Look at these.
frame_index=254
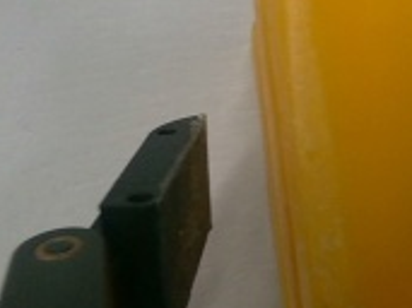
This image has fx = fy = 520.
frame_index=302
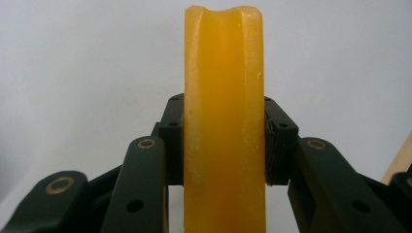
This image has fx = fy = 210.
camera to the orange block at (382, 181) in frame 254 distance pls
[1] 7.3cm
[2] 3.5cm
[1]
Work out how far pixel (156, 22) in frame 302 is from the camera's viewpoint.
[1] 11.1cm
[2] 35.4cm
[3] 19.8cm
[3]
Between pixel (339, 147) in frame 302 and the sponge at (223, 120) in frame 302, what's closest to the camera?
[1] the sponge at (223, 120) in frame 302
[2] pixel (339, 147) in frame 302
[1]
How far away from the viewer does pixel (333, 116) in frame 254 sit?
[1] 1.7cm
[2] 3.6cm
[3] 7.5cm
[3]
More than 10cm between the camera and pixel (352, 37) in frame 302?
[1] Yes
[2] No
[1]
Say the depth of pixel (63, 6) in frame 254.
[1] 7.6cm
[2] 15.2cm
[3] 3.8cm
[2]
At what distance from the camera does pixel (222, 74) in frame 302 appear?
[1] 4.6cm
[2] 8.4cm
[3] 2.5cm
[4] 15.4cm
[2]
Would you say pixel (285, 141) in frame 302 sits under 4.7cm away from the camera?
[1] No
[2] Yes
[1]
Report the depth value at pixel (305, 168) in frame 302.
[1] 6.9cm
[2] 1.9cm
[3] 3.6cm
[1]
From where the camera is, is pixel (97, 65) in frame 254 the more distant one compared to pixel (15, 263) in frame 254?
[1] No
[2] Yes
[2]
